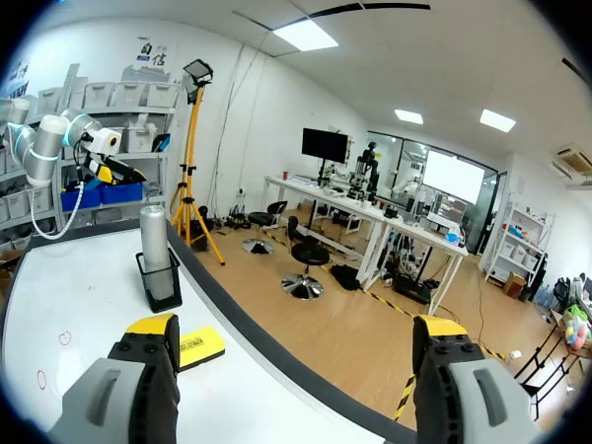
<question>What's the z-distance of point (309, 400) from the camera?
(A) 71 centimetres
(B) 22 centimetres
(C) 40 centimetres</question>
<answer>(B)</answer>
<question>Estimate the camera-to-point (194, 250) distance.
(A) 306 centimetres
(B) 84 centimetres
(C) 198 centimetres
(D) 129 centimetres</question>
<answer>(C)</answer>
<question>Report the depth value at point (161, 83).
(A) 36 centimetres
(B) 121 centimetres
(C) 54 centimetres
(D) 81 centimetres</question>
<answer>(B)</answer>
